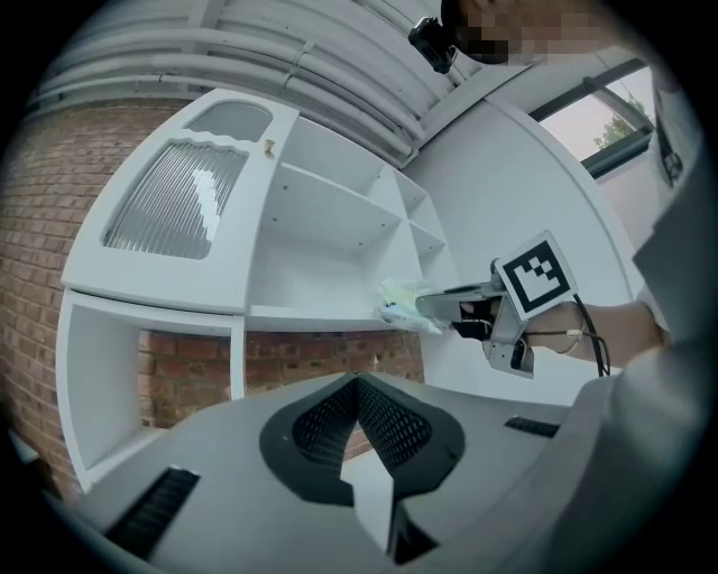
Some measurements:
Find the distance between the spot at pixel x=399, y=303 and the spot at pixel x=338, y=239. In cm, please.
My estimate is 42.0cm.
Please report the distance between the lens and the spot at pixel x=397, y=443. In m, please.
Maybe 0.060m.
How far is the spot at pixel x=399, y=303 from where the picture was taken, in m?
Depth: 0.253m.
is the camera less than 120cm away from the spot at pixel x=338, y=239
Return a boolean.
true
